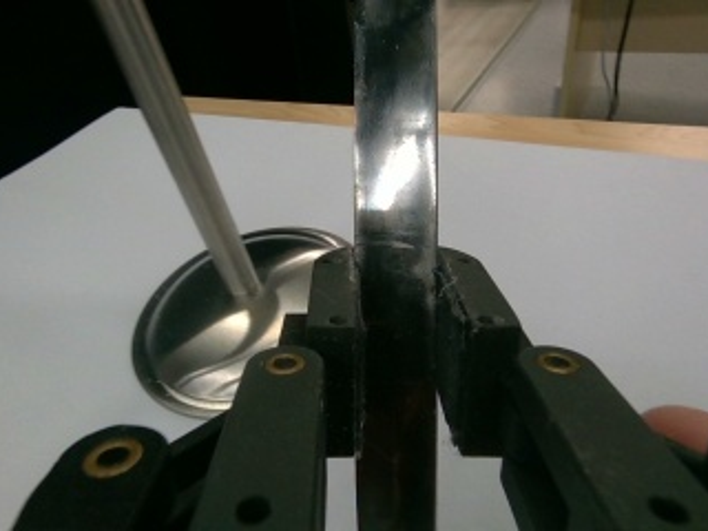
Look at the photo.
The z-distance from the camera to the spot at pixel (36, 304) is thirty-three centimetres.
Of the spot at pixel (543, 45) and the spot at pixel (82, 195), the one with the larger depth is the spot at pixel (543, 45).
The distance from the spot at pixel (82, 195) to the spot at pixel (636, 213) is forty-five centimetres.
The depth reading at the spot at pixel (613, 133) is forty centimetres.
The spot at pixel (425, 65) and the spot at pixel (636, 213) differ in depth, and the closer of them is the spot at pixel (425, 65).
